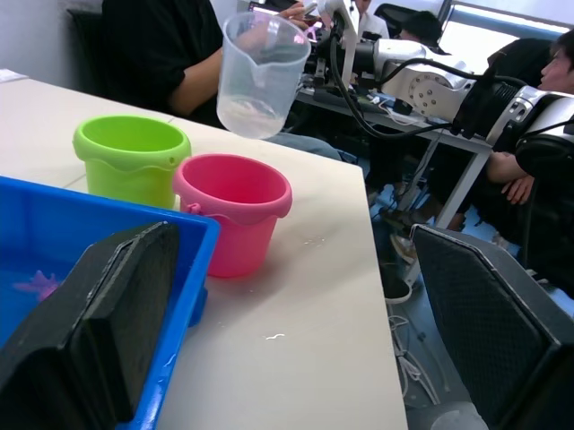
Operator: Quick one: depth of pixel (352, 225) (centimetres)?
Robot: 47.8 cm
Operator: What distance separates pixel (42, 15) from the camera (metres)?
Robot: 0.789 m
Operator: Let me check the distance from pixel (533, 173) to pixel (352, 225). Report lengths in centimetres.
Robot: 21.2 cm
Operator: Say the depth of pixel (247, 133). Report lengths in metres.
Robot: 0.412 m
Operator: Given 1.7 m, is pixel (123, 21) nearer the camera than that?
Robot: Yes
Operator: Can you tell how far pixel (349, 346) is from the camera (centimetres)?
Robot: 30.3 cm
